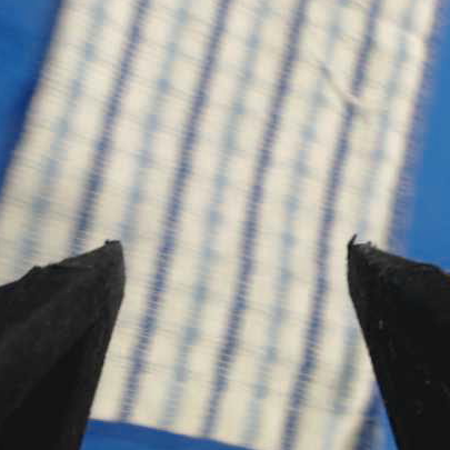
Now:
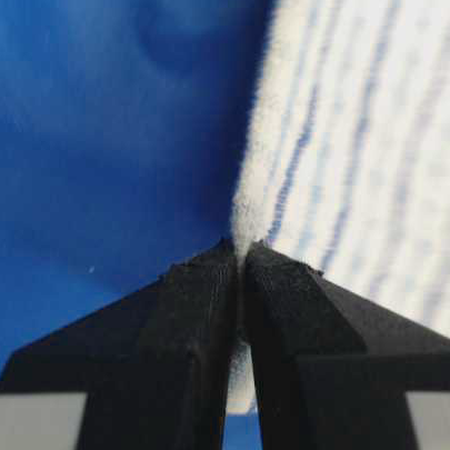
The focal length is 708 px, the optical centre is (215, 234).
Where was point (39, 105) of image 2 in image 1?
out of view
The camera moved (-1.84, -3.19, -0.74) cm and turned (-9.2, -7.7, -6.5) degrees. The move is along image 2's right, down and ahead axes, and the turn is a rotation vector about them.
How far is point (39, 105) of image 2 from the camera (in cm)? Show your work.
Same point in image 1: out of view, so can't triangulate
Depth ≈ 21.7 cm
